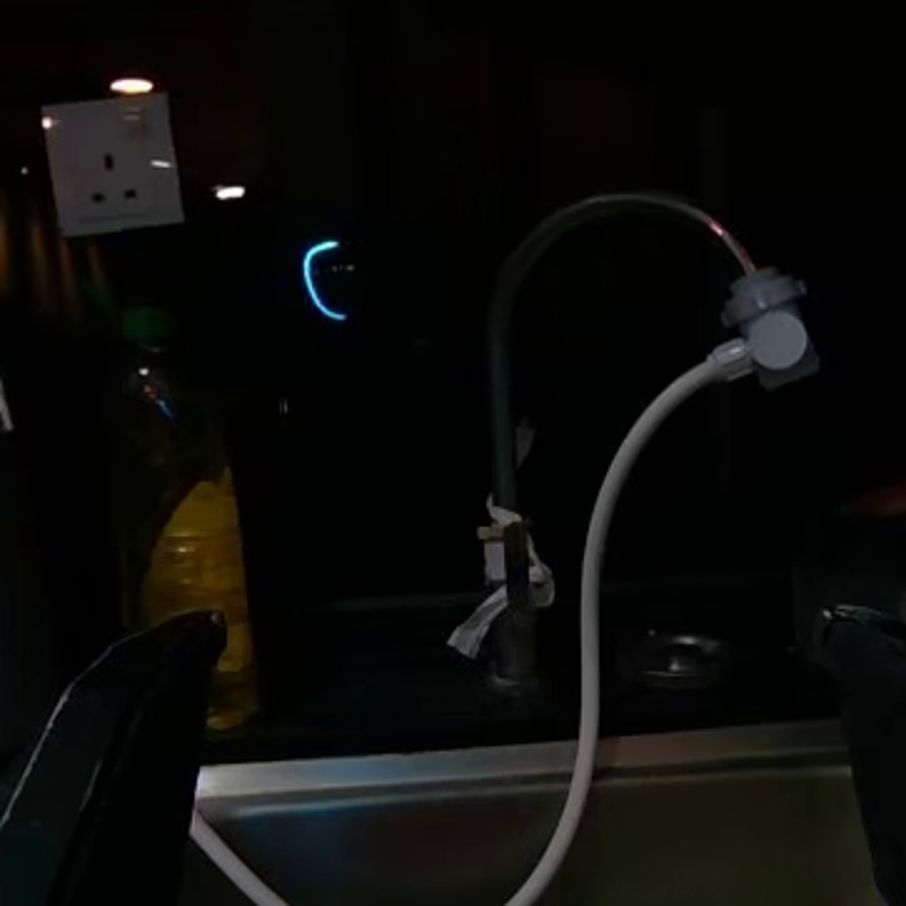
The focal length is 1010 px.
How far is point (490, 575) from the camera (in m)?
0.619
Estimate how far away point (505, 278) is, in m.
0.582
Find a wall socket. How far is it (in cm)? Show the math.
Location: (111, 151)
Endpoints: (104, 100), (121, 227)
Span in the image = sqrt((121 - 104)**2 + (227 - 100)**2) = 128 px
Physical span ~ 7.8 cm
Depth = focal length * physical span / span in the image = 1010 * 7.8 / 128 = 61.5 cm
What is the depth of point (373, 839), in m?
0.577
